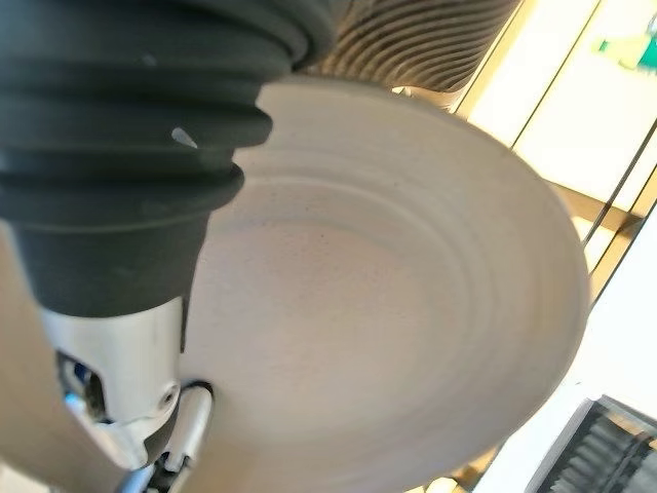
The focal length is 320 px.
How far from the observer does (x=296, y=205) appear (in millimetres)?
128

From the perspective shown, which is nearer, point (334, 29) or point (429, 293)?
point (334, 29)

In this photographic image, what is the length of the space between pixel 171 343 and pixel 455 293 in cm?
12.1

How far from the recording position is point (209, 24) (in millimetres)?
46

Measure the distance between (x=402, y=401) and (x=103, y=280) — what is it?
0.531 ft

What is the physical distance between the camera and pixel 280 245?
0.137 m

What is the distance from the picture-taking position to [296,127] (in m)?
0.089

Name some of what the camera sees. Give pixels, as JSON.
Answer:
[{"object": "plate", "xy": [390, 309]}]

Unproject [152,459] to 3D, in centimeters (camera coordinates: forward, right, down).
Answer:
(9.5, -4.7, 5.8)

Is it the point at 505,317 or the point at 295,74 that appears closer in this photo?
the point at 295,74

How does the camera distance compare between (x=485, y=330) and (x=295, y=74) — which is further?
(x=485, y=330)

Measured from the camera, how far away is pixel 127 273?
61mm

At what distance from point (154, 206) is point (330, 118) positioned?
0.056 metres

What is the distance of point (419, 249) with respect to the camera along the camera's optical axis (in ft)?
0.454

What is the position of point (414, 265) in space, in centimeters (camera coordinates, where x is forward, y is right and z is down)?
(14.3, 4.5, 0.1)

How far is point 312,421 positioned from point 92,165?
0.170m

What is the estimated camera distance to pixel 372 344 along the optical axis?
161mm

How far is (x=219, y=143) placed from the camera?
0.059m
